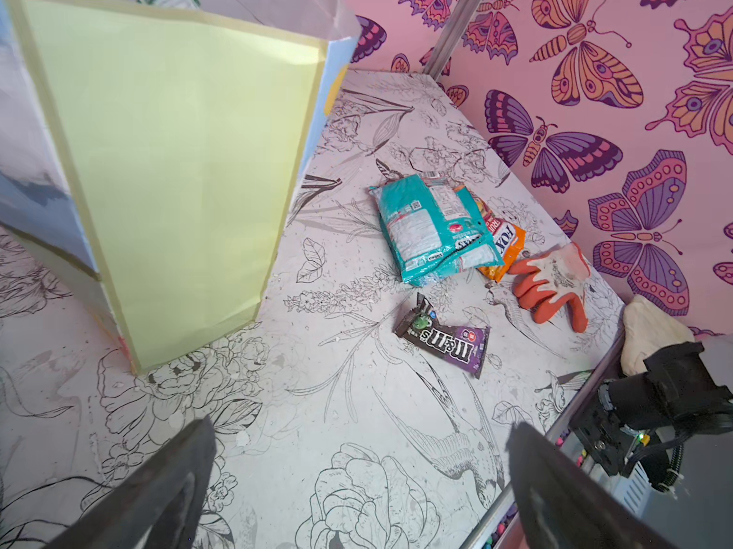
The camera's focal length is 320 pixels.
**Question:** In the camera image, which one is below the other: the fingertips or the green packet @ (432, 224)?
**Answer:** the fingertips

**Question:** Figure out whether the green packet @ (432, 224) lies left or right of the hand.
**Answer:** right

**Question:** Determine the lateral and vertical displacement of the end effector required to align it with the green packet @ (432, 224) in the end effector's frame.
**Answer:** 10.7 centimeters right; 7.1 centimeters down

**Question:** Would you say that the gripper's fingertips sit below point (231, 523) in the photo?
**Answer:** no

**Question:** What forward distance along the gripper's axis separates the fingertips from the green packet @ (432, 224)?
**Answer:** 35.2 centimeters

